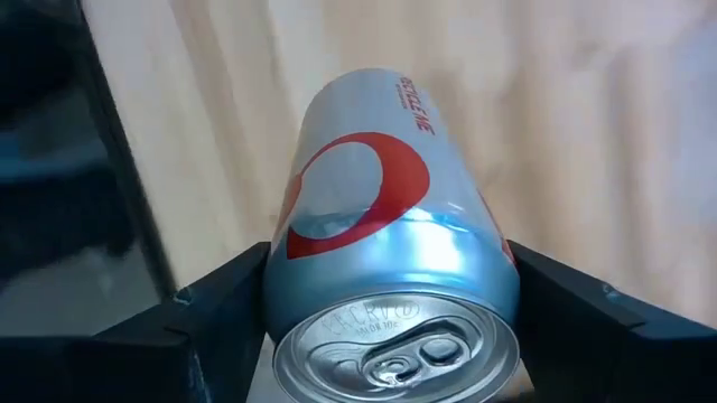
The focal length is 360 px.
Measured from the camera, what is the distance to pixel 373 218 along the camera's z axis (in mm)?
75

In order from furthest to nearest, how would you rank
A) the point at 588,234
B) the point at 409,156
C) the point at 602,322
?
the point at 588,234 → the point at 409,156 → the point at 602,322

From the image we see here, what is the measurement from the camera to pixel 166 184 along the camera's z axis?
0.310 meters

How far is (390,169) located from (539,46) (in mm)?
272

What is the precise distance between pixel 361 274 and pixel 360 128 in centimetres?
4.8

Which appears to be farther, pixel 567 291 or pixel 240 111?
pixel 240 111

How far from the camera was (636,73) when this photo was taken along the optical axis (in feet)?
0.961

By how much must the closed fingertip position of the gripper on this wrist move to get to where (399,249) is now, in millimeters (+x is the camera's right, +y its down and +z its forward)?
(-2, -9, -38)

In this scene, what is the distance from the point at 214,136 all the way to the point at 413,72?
0.561 feet

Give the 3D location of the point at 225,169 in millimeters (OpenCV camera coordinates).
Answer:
(-107, -26, 307)

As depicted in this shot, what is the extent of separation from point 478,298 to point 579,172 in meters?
0.292

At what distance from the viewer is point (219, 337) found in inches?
2.75

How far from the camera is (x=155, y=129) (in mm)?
301

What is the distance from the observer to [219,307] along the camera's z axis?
6.9cm

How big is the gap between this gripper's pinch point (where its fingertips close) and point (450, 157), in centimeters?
3.6

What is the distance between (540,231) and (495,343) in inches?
10.69

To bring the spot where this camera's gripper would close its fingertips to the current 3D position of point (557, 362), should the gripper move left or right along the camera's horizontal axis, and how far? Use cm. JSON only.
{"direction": "right", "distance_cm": 3.3}

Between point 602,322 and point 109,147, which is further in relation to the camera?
point 109,147

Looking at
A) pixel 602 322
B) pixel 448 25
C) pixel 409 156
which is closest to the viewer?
pixel 602 322

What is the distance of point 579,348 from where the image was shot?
70 mm

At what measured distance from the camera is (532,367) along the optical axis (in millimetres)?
86

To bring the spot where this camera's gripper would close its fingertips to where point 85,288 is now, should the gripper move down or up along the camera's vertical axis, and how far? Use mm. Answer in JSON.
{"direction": "down", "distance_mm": 60}

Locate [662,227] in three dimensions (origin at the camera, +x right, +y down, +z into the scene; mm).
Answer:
(270, 23, 316)

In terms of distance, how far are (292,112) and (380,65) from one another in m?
0.080

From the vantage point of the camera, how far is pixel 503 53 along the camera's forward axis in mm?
291

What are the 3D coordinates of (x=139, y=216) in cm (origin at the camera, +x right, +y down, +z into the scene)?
(-18.4, 1.3, 31.3)

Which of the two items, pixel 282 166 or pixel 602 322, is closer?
pixel 602 322
